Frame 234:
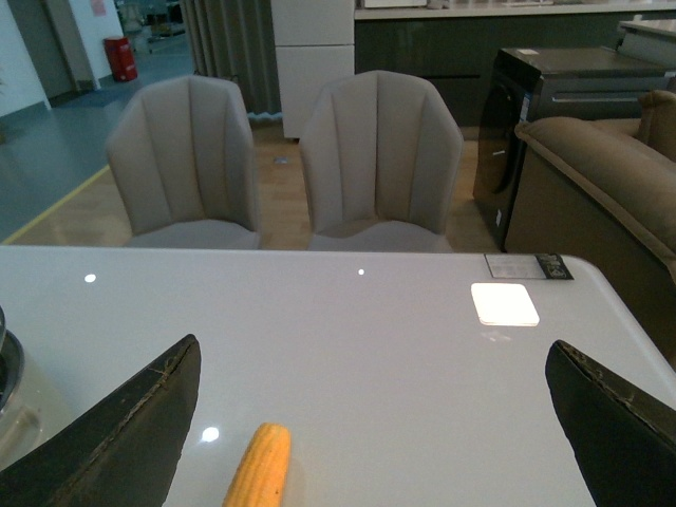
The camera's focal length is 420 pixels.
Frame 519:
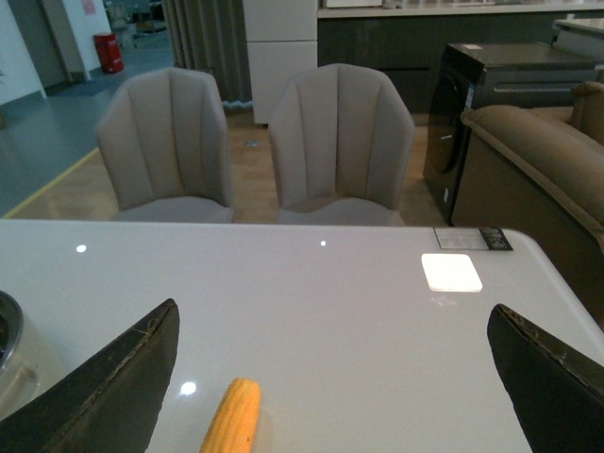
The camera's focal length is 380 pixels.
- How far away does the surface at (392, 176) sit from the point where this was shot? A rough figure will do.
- 120 centimeters
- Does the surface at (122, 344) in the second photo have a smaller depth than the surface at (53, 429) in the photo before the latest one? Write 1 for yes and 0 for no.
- 1
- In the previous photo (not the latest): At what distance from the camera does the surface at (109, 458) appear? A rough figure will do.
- 7 centimeters
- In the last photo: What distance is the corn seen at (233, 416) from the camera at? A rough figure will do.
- 38 centimeters
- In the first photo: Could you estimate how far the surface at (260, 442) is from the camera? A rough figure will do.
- 40 centimeters
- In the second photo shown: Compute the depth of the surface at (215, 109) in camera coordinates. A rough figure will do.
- 118 centimeters
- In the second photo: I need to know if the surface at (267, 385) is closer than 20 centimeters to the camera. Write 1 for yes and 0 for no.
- 0
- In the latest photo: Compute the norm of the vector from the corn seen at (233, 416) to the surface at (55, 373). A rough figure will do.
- 21 centimeters
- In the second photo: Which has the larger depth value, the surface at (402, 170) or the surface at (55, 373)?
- The surface at (402, 170)
